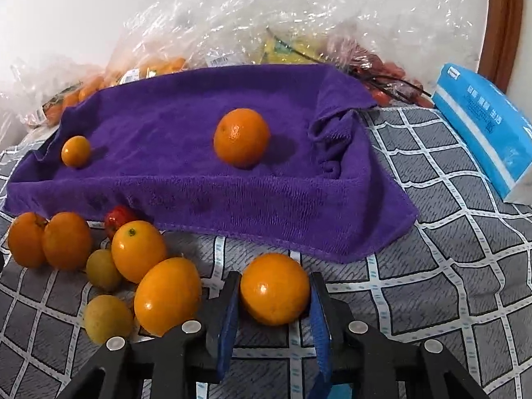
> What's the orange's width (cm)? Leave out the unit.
3.0
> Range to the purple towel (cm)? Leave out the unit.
18.7
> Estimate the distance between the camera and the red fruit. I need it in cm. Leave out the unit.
13.6
